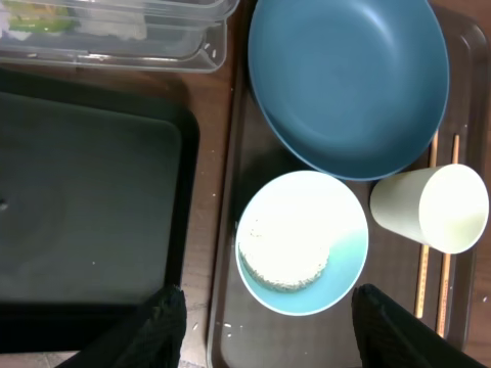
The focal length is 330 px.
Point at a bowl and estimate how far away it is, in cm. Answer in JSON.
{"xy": [306, 197], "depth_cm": 30.1}
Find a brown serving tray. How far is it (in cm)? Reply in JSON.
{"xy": [260, 337], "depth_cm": 31.2}
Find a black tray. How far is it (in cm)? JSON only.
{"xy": [67, 156], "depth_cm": 25.7}
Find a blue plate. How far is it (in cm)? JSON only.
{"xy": [349, 55], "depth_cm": 33.4}
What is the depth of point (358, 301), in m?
0.09
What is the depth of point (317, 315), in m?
0.33
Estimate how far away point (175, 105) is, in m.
0.28
